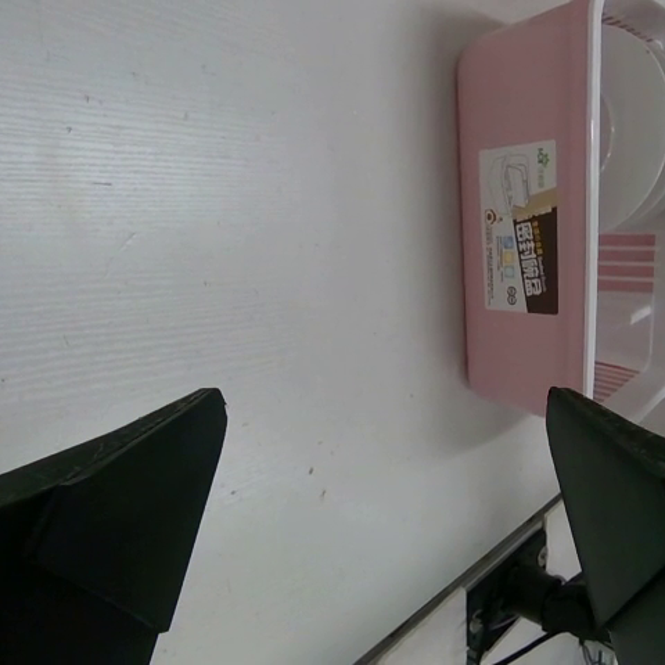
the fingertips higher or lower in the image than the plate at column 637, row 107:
lower
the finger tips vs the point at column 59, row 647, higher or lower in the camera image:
higher
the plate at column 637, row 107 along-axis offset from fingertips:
33.4 cm
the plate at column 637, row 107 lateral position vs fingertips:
19.5 cm right
